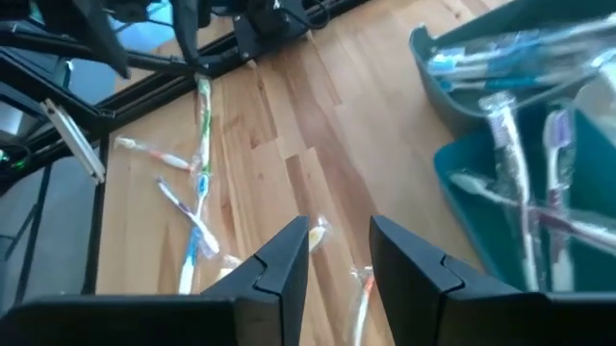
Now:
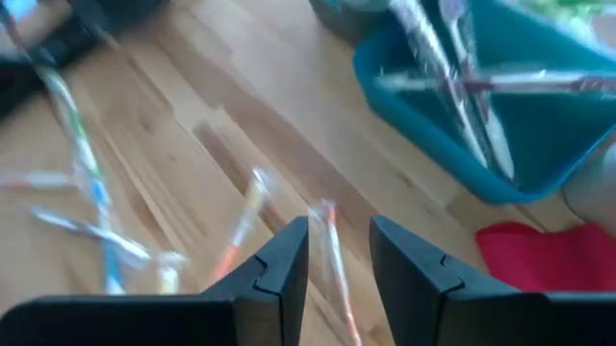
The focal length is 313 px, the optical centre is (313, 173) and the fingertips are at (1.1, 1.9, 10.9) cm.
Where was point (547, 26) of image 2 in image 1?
out of view
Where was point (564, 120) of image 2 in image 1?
out of view
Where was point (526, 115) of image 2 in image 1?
[602, 271]
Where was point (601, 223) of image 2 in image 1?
out of view
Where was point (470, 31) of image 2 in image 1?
[569, 164]
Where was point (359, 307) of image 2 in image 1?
out of view
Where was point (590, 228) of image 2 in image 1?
out of view
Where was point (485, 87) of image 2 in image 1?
[565, 227]
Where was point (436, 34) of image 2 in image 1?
[526, 159]
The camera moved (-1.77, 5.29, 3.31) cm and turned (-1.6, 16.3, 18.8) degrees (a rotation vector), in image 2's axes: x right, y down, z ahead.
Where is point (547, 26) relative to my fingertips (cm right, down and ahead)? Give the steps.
Same point in image 1: out of view, so can't triangulate
Depth ≈ 23.9 cm
Right of the camera ≈ 18.1 cm
Down from the camera ≈ -11.4 cm
Offset = (right, down, depth) - fingertips = (18.1, -11.4, 23.9) - (1.1, 1.9, 10.9) = (17.0, -13.3, 13.0) cm
Between the fingers? no
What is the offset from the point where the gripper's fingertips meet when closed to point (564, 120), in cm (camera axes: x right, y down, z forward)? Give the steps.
Same point in image 1: out of view, so can't triangulate
Depth ≈ 25.1 cm
Right of the camera ≈ 20.4 cm
Down from the camera ≈ -4.3 cm
Offset = (right, down, depth) - fingertips = (20.4, -4.3, 25.1) - (1.1, 1.9, 10.9) = (19.3, -6.2, 14.2) cm
Between the fingers? no
